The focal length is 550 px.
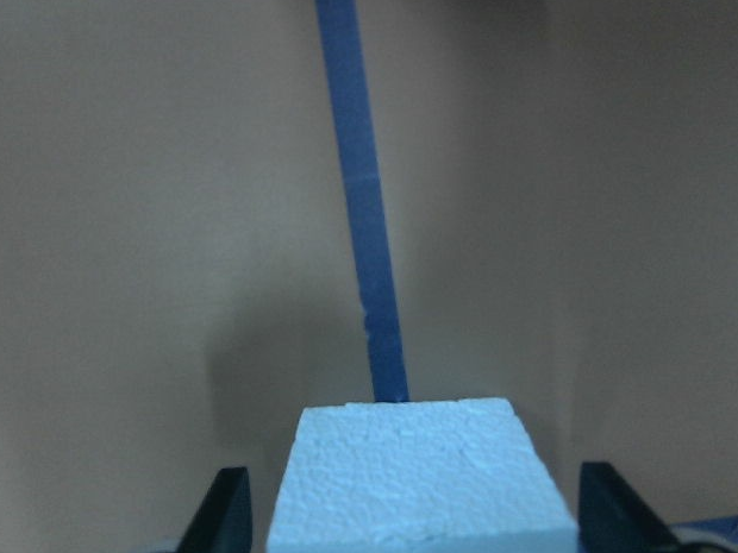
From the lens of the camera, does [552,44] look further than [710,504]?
No

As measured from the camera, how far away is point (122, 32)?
0.461 ft

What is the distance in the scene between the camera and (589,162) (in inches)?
5.78

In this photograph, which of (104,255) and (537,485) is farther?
(104,255)

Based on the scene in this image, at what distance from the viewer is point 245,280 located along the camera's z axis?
6.06 inches

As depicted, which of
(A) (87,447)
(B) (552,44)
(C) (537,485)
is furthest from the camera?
(A) (87,447)

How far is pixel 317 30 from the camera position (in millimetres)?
140

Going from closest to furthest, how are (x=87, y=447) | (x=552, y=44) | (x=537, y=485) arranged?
(x=537, y=485) → (x=552, y=44) → (x=87, y=447)

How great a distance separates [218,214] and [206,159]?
1.5 centimetres

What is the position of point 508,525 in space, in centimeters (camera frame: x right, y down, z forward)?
(2.6, 4.7, 10.3)

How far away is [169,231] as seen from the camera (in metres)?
0.151

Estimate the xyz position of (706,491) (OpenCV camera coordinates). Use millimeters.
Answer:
(103, 66, 168)

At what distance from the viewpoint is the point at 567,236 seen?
15.1 cm

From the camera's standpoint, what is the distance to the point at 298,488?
117mm

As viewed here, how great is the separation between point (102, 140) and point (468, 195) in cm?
9.8

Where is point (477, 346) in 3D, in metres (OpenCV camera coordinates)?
(0.031, 0.020, 0.157)

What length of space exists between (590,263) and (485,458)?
0.064 m

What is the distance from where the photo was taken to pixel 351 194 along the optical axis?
0.149 m

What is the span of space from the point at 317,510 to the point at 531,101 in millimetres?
111

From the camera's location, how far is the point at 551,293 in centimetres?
15.4

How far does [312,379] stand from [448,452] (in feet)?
0.160

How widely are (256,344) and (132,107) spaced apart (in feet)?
0.234

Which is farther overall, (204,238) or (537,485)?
(204,238)
